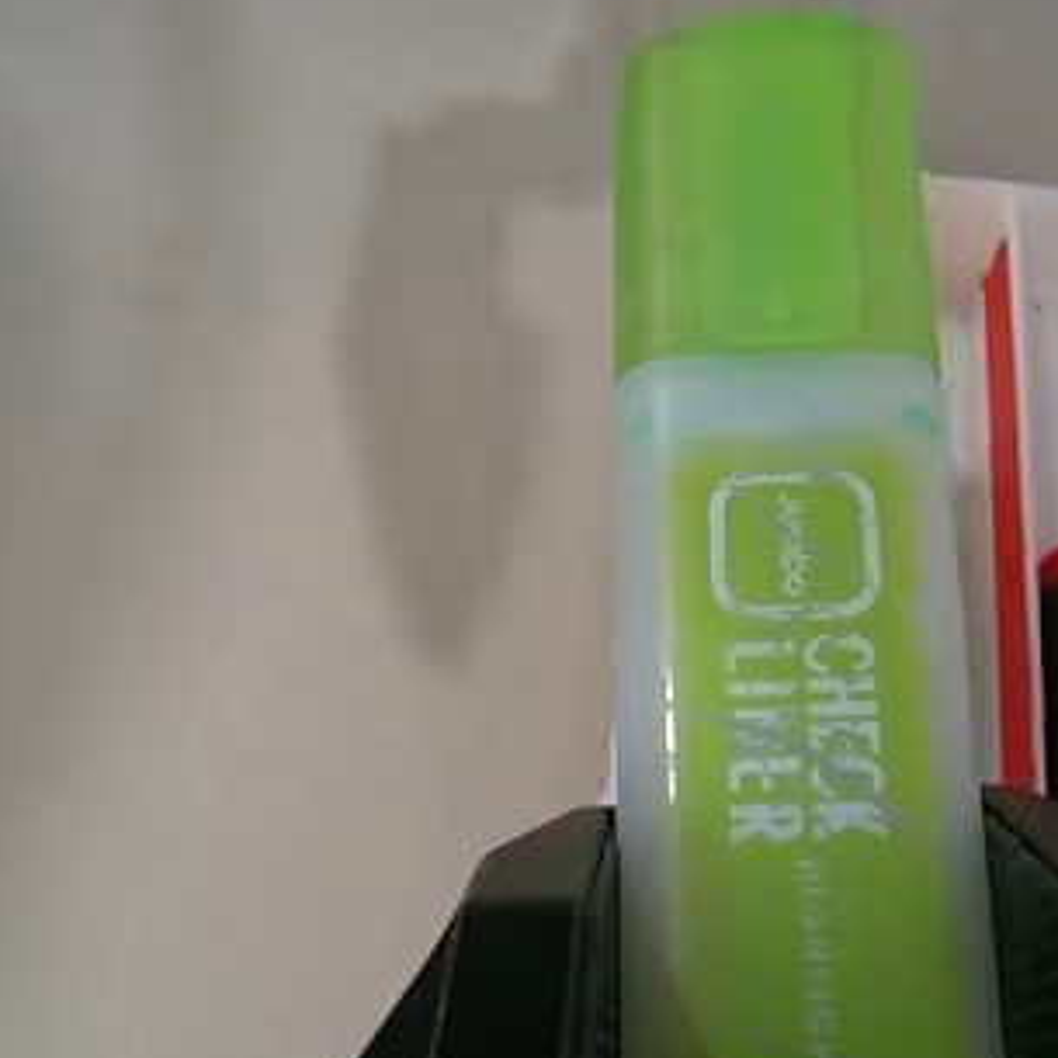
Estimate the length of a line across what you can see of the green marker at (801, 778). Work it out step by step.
True size ≈ 2.3 cm
Edge pixels: (619, 781), (973, 777)
Apparent size = √((973 − 619)² + (781 − 777)²) = 354 px
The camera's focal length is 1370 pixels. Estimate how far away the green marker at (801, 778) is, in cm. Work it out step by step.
Depth = focal length × true size / apparent size = 1370 × 2.3 / 354 = 8.9 cm
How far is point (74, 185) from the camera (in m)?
0.177
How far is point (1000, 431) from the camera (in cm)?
14.7
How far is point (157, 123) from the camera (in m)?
0.182
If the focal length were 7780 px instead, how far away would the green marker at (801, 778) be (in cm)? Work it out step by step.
Depth = focal length × true size / apparent size = 7780 × 2.3 / 354 = 50.5 cm
